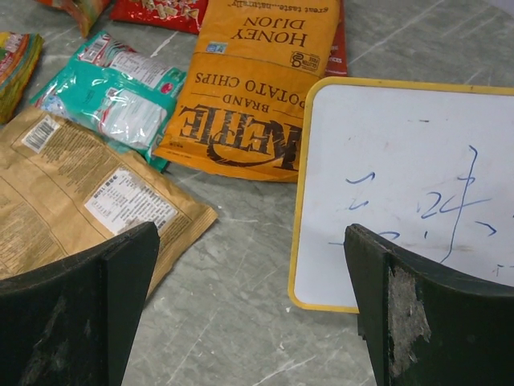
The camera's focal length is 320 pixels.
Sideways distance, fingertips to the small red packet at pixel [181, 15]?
4.3 inches left
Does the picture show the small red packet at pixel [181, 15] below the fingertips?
no
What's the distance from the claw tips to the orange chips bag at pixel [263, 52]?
around 11.2 inches
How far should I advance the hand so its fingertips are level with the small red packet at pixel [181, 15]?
around 14.5 inches
